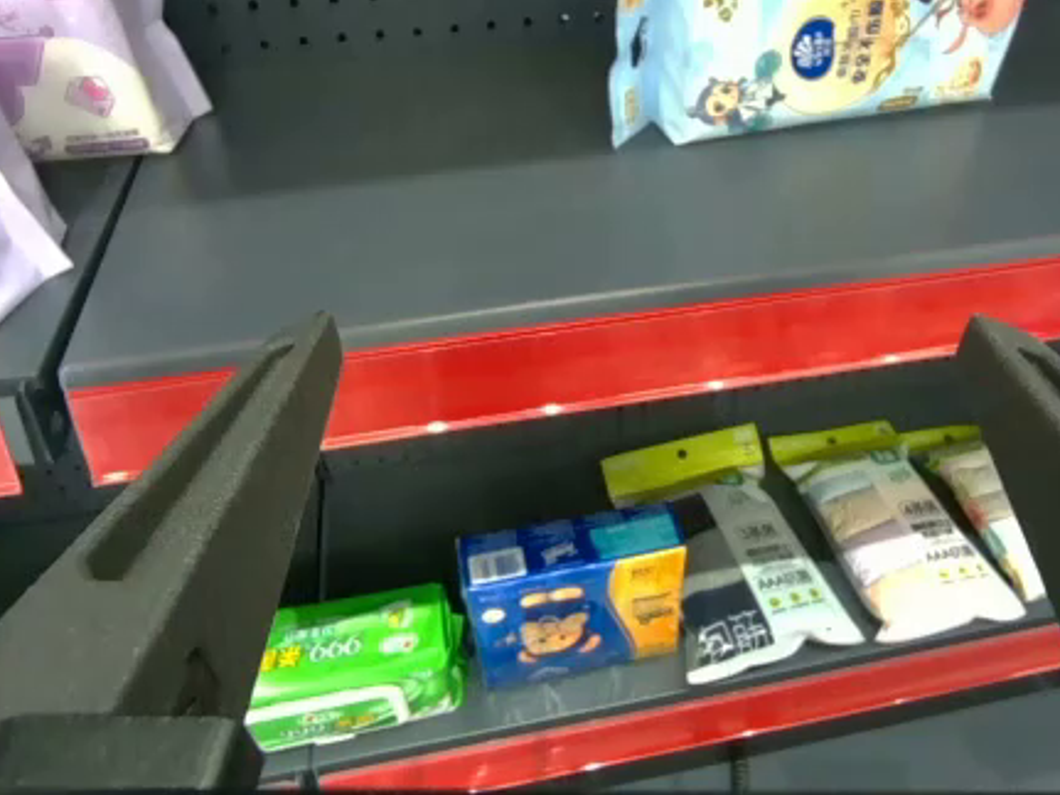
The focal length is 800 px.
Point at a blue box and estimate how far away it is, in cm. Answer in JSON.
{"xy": [571, 587], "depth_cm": 57.4}
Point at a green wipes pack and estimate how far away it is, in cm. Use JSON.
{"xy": [362, 658], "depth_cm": 57.0}
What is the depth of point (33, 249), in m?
0.360
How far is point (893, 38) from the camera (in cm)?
43.2
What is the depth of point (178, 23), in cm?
51.2
